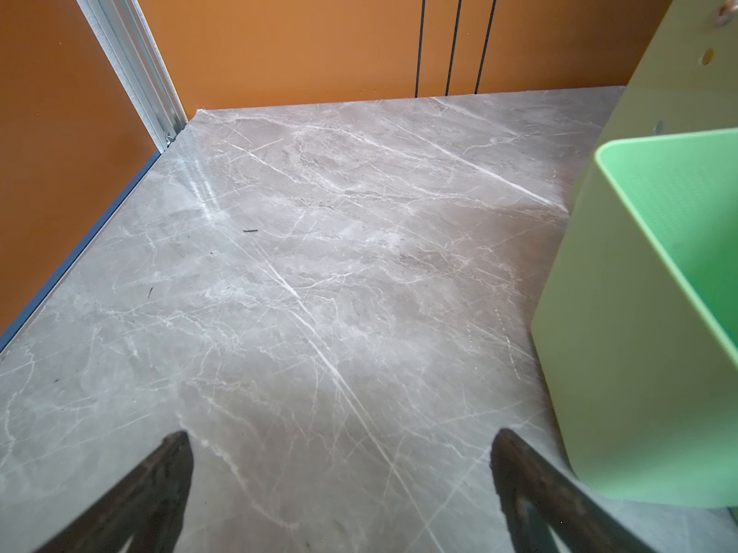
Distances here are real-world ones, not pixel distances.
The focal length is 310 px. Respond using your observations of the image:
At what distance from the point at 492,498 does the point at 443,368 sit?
0.057 m

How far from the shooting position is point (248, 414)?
0.162m

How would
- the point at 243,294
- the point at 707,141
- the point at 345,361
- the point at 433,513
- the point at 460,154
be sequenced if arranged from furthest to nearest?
1. the point at 460,154
2. the point at 243,294
3. the point at 345,361
4. the point at 433,513
5. the point at 707,141

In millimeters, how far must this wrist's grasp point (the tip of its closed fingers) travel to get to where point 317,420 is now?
70

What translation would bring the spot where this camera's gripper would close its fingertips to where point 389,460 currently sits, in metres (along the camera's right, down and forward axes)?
(0.017, 0.032, 0.053)

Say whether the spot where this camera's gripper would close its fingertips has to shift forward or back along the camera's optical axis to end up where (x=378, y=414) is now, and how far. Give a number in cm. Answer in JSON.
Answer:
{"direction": "forward", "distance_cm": 6.6}

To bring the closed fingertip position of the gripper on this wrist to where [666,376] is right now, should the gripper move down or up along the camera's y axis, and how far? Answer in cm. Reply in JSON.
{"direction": "up", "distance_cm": 2.4}

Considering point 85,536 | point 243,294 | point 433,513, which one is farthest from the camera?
point 243,294

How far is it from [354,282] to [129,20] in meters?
0.406

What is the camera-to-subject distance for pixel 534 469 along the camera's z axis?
0.083 meters

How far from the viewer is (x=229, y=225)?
0.835 feet

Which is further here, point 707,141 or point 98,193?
point 98,193

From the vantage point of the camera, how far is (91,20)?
307mm

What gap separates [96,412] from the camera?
6.41 inches

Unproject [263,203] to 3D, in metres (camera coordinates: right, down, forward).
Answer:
(-0.096, -0.062, 0.271)

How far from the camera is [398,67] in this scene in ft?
1.257

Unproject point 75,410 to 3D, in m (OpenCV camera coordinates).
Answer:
(-0.167, 0.071, 0.163)

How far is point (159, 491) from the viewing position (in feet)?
0.232

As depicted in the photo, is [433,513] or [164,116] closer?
[433,513]

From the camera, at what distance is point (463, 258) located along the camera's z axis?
0.738 feet

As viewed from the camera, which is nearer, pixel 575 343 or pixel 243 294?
pixel 575 343

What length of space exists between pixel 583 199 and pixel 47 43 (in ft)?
1.481

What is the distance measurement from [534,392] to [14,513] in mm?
259

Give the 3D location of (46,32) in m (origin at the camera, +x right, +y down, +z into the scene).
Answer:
(-0.307, -0.218, 0.266)

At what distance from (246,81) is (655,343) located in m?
0.463

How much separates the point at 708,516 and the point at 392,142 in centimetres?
30.9

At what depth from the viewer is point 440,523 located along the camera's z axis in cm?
13.5
